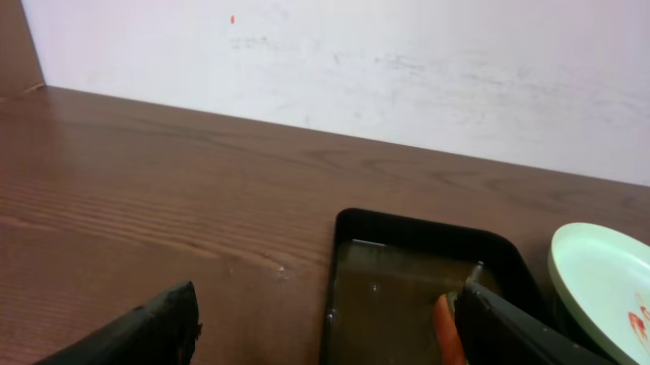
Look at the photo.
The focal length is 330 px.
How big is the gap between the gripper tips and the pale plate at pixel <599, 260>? roughly 396 millimetres
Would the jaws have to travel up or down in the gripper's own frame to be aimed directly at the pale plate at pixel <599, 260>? down
